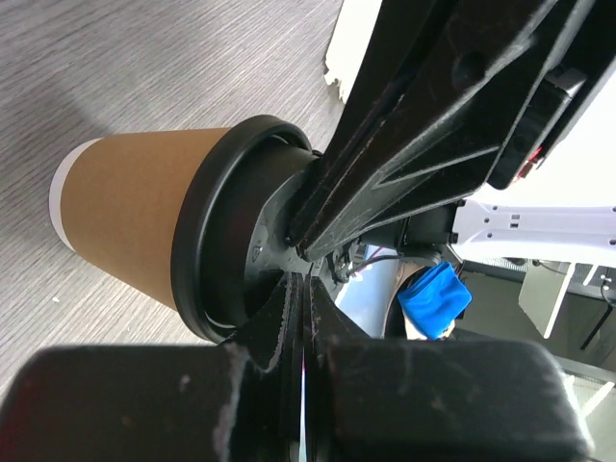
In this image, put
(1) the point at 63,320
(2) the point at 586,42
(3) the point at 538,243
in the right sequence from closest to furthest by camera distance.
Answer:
(2) the point at 586,42 < (1) the point at 63,320 < (3) the point at 538,243

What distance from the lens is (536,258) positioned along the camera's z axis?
1.325 feet

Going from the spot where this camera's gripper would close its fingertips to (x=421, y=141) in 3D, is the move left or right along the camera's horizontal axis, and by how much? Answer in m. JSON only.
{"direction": "right", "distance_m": 0.038}

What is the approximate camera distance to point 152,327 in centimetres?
23.0

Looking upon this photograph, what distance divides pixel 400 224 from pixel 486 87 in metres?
0.388

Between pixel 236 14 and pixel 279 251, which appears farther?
pixel 236 14

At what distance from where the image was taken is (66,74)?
6.19 inches

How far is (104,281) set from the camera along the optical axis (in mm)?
194

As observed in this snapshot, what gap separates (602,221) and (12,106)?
0.461 m

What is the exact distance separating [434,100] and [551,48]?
3.2 centimetres

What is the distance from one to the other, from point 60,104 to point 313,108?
0.245m

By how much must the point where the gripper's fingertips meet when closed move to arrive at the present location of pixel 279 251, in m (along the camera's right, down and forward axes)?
(-0.007, -0.012, -0.017)

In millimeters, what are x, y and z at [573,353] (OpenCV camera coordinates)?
(2991, 1366, 4229)

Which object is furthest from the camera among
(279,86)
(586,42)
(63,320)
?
(279,86)

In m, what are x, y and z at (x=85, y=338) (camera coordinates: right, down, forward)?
(-0.113, 0.053, 0.189)

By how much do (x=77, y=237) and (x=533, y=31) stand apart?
171mm

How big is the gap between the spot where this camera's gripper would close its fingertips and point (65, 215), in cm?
10.1

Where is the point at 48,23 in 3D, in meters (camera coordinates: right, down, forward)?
(-0.103, -0.083, 0.147)

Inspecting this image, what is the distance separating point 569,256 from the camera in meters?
0.380

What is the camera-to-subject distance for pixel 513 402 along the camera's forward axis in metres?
0.031

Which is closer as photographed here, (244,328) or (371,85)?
(244,328)

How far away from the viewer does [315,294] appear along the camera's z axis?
114 millimetres

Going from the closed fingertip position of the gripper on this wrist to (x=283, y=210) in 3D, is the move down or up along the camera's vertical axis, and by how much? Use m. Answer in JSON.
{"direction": "up", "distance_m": 0.026}

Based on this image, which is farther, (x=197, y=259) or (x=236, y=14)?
(x=236, y=14)

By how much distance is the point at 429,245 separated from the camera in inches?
18.57

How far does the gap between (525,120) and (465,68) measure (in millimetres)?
39

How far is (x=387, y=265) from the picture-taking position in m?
0.799
